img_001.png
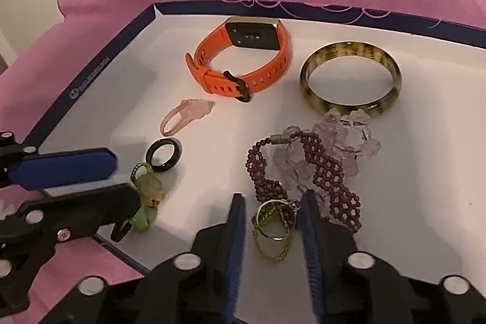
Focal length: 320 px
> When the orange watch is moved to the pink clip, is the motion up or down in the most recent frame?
Down
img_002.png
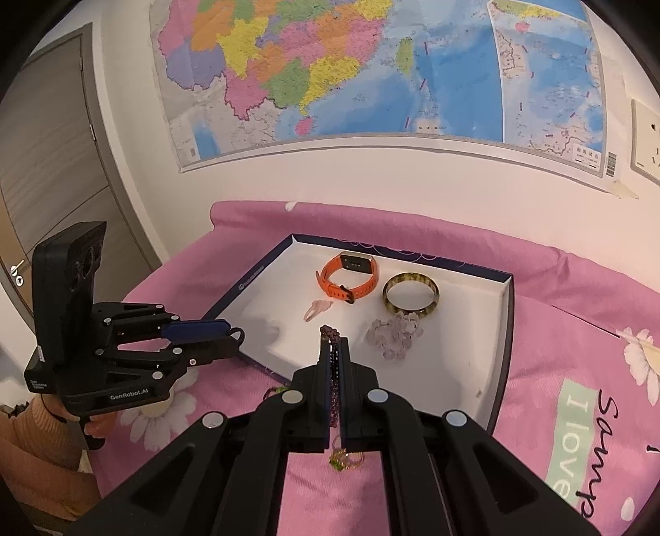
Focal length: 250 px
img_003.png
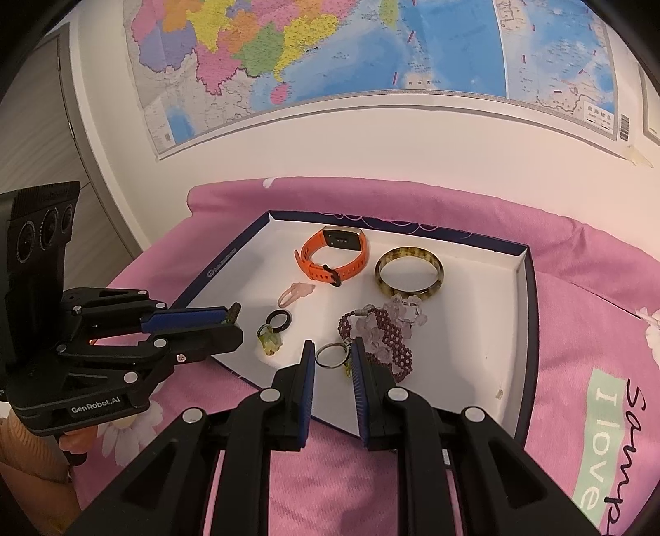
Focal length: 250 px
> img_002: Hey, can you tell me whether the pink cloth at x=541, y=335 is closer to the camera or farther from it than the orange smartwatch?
Closer
